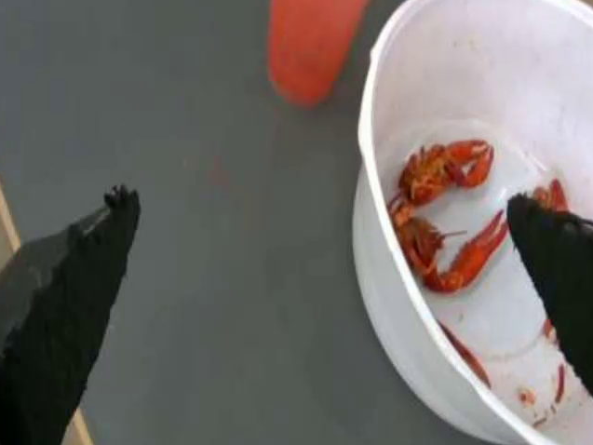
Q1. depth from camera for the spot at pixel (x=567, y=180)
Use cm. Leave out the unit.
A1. 35.2

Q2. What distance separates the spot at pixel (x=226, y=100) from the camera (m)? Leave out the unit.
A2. 0.336

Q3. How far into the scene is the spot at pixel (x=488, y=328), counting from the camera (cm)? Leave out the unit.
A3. 31.3

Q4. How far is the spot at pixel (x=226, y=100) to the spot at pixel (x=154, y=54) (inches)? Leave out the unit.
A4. 2.5

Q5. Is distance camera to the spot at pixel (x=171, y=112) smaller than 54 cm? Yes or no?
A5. yes

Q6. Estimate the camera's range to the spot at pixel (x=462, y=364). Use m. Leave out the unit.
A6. 0.204

